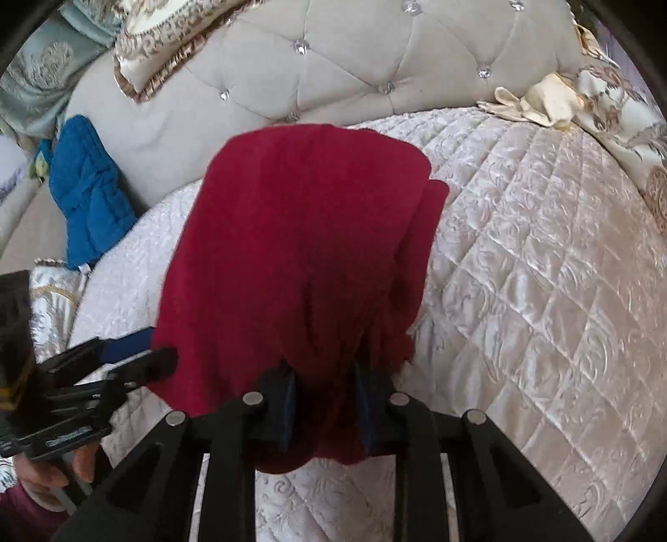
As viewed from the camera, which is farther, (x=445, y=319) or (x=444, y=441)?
(x=445, y=319)

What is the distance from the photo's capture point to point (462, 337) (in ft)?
0.418

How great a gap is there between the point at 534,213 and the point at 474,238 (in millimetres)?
62

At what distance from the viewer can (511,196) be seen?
0.509ft

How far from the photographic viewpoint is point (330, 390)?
10.2 centimetres

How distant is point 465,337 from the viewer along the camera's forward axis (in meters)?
0.127

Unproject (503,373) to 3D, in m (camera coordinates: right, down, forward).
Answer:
(0.098, 0.048, 0.106)

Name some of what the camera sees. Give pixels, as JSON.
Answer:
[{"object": "blue jacket", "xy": [85, 195]}]

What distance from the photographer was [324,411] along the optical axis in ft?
0.326

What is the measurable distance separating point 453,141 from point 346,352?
0.812 ft

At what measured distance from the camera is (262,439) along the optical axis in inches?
2.54

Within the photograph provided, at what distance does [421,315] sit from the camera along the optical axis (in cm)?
14.6

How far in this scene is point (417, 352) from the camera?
0.136m

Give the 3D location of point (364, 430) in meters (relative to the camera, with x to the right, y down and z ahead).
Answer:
(0.013, 0.046, 0.071)

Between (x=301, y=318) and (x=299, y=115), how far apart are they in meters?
0.358

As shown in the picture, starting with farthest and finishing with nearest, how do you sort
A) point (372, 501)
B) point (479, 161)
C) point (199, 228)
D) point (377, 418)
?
point (479, 161) > point (199, 228) > point (372, 501) > point (377, 418)

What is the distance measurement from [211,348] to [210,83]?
1.402 feet
